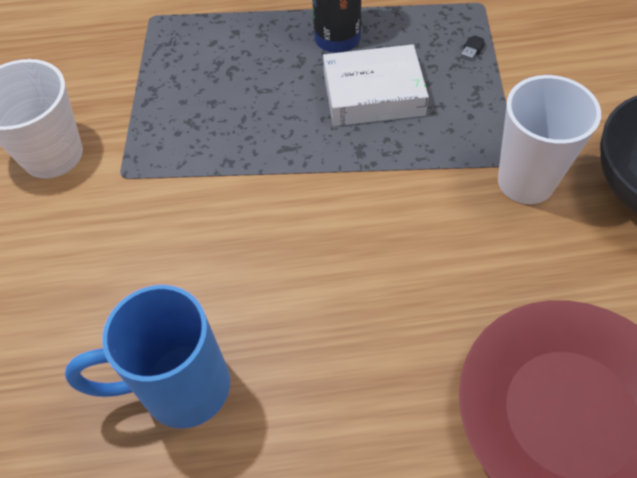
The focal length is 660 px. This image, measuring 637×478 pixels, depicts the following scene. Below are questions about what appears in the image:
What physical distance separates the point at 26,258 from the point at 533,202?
43.8 cm

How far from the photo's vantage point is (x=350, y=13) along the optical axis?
64.7 centimetres

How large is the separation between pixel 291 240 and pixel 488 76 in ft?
0.88

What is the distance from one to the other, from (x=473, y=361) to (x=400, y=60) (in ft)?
1.00

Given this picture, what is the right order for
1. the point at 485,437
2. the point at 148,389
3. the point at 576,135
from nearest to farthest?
the point at 148,389
the point at 485,437
the point at 576,135

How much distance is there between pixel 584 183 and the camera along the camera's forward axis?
586 mm

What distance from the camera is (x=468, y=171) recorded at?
598 mm

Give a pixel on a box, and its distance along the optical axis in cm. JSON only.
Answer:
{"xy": [374, 85], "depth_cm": 62.1}

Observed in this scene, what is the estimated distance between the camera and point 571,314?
0.50 m

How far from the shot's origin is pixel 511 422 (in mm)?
472

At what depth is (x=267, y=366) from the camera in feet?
1.66

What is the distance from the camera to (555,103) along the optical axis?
0.54 m

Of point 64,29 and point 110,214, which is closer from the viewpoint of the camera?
point 110,214

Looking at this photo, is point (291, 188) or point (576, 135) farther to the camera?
point (291, 188)

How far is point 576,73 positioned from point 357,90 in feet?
0.74

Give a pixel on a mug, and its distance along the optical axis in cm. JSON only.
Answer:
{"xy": [158, 347], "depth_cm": 49.8}

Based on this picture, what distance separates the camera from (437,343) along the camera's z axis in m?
0.51

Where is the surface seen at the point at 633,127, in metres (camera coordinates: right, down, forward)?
(0.278, -0.099, 0.584)

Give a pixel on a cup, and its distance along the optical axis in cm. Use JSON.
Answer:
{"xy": [546, 118], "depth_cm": 55.6}

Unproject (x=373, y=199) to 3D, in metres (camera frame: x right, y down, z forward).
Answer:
(0.049, -0.035, 0.586)
